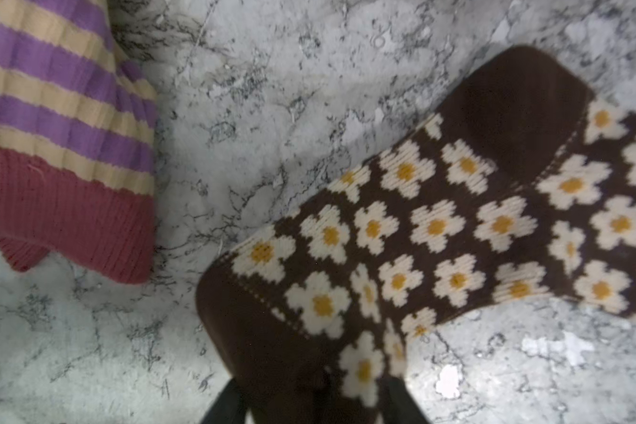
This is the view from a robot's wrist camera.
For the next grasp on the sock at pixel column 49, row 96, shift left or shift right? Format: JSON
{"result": "left"}
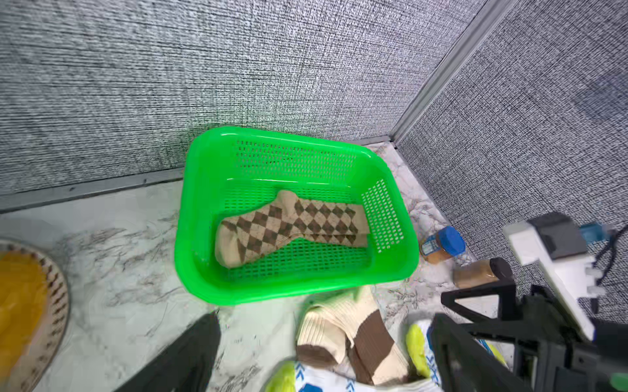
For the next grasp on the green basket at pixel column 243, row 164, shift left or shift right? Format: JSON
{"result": "left"}
